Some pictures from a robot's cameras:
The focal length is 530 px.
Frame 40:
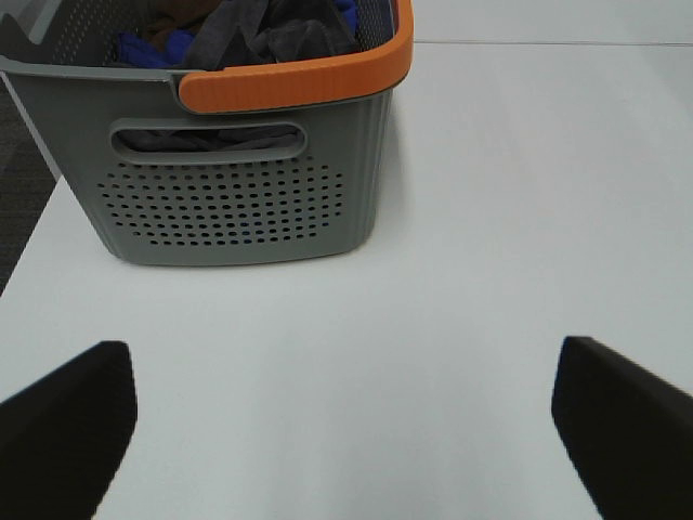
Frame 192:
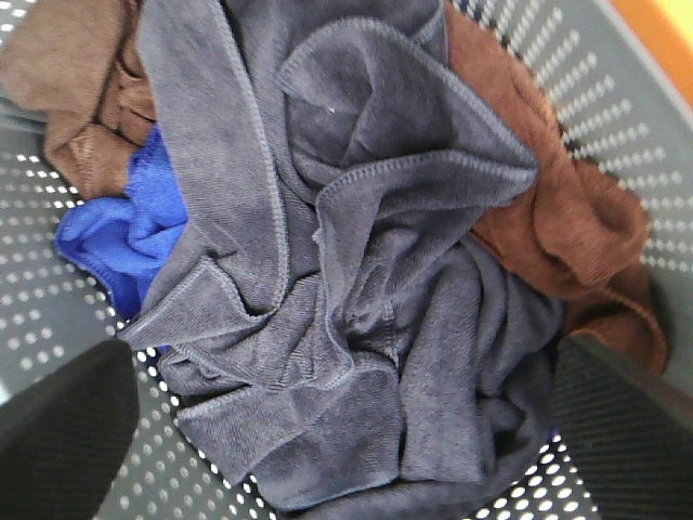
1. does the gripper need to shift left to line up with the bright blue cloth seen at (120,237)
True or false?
true
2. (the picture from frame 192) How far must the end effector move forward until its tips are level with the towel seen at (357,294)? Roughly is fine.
149 millimetres
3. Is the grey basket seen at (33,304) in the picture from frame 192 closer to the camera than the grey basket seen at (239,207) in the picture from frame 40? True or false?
true
